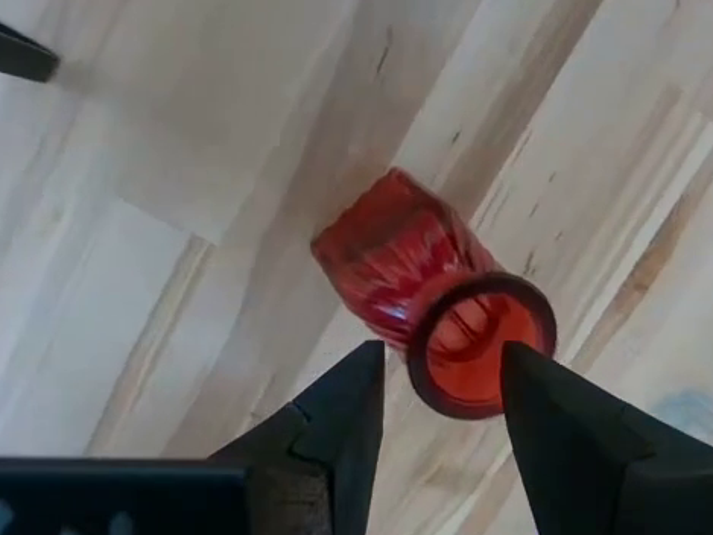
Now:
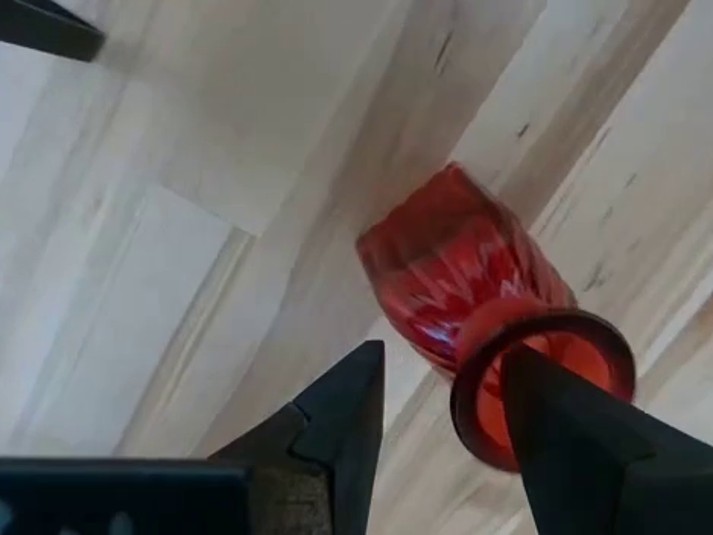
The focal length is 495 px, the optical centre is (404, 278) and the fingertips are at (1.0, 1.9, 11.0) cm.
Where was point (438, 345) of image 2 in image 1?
[392, 320]
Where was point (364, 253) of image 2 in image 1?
[319, 251]
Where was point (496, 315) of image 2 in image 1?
[439, 285]
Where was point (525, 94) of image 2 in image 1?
[454, 106]
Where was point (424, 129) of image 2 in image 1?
[368, 139]
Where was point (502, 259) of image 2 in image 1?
[443, 245]
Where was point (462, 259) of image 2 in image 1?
[410, 247]
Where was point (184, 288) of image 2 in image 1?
[145, 298]
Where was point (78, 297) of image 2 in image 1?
[37, 310]
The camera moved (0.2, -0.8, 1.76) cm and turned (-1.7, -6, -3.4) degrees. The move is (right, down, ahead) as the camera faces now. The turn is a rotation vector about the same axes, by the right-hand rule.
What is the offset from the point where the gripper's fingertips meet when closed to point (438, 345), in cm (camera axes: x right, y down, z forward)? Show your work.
Match in image 1: (392, 320)
Lens distortion: small
Without the rotation = (392, 320) rotated by (1.7, 6, 3.4) degrees = (442, 306)
Shift in y = 306 - 345 = -39 px
Pixels from centre = 306 - 278 = 28 px
Depth = (focal length * move down - pixels from centre * move ahead) / shift = (495 * (-0.8) - 28 * 1.76) / (-39) = (-396 - 49.28) / (-39) = -445.28 / (-39) = 11.4 cm
Right of the camera = (x - centre x) * depth / focal length = (438 - 404) * 11.4 / 495 = 0.8 cm
Down from the camera = (y - centre y) * depth / focal length = (345 - 278) * 11.4 / 495 = 1.5 cm
From the fingertips = (right, down, depth) - fingertips = (0.8, 1.5, 11.4) - (1.0, 1.9, 11.0) = (-0.2, -0.4, 0.4) cm
Would the fingertips close on that exact spot? maybe
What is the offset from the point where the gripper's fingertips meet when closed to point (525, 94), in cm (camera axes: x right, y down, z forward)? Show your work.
Match in image 1: (454, 106)
Lens distortion: small
Without the rotation = (454, 106) rotated by (1.7, 6, 3.4) degrees = (519, 91)
Shift in x = 519 - 525 = -6 px, too small to triangulate
Estimated depth ~ 18.2 cm
Right of the camera = (x - centre x) * depth / focal length = (525 - 404) * 18.2 / 495 = 4.4 cm
Down from the camera = (y - centre y) * depth / focal length = (94 - 278) * 18.2 / 495 = -6.8 cm
From the fingertips = (right, down, depth) - fingertips = (4.4, -6.8, 18.2) - (1.0, 1.9, 11.0) = (3.4, -8.7, 7.2) cm
Would the fingertips close on that exact spot? no
